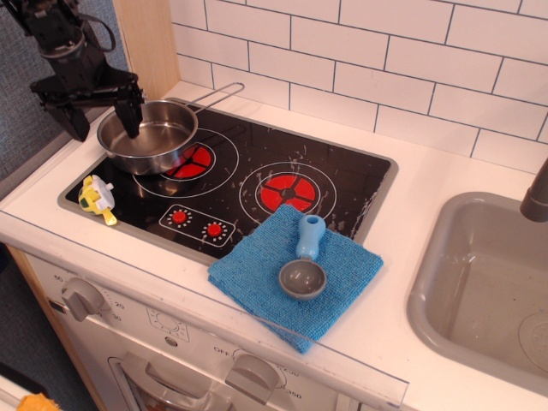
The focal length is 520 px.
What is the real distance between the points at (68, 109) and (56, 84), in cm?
2.8
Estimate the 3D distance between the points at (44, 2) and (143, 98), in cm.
11.4
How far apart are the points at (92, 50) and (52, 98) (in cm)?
6.2
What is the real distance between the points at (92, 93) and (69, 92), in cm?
2.5
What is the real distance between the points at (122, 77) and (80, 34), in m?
0.050
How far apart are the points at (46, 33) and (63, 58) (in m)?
0.022
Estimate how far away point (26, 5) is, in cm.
41.6
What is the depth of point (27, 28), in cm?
42.6
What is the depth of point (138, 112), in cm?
52.0
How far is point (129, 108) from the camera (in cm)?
48.5
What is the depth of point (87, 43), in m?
0.460
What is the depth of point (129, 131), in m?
0.510
